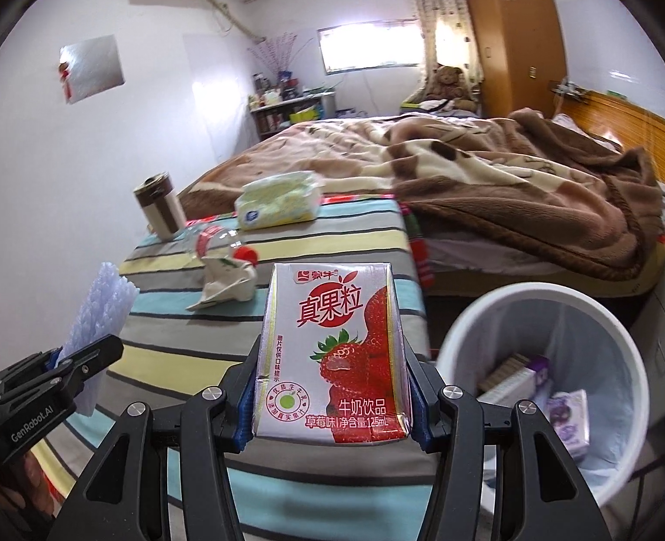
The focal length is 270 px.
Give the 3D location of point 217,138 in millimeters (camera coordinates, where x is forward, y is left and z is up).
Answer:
(1757, 885, 1032)

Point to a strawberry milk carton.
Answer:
[332,356]

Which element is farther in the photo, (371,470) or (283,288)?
(371,470)

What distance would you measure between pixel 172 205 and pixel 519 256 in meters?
0.69

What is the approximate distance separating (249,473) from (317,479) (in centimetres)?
5.1

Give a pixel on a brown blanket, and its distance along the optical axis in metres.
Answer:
(486,182), 0.562 metres

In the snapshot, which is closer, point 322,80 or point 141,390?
point 141,390

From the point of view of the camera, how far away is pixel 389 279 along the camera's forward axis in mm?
102

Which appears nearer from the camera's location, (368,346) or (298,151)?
(368,346)

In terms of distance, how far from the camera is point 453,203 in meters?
0.46

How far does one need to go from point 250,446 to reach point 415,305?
196mm

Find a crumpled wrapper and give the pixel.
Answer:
(225, 283)

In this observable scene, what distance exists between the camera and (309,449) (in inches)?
6.30

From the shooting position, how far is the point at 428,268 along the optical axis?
50.2cm

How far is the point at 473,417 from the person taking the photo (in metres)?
0.06

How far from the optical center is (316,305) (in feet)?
0.32

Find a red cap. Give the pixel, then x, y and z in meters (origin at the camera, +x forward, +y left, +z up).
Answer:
(245, 255), at (0.306, 0.103, 0.018)

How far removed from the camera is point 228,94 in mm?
1768

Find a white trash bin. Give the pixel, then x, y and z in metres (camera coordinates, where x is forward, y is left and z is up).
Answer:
[547,374], at (0.226, -0.261, -0.124)

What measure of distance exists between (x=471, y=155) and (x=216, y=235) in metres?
0.65

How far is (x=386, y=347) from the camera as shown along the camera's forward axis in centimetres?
8.8

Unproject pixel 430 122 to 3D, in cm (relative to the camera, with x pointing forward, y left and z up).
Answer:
(75.9, -33.2, 49.9)
